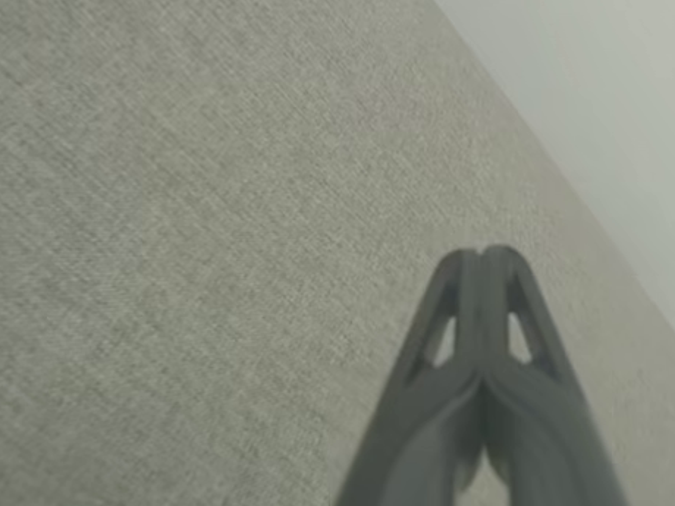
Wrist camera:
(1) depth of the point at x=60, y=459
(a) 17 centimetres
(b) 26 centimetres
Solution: (a) 17 centimetres
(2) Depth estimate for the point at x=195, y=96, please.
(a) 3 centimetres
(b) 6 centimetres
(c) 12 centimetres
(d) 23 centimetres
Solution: (d) 23 centimetres
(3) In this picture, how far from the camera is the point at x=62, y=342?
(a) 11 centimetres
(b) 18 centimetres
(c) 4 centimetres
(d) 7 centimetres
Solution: (b) 18 centimetres
